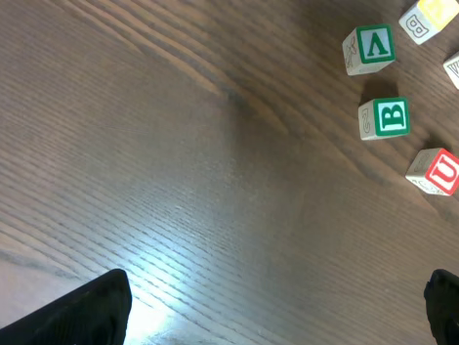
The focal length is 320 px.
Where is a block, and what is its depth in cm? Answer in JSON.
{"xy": [437, 171], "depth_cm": 26.1}
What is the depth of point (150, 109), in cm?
25.7
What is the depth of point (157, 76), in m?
0.26
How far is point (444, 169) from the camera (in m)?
0.26
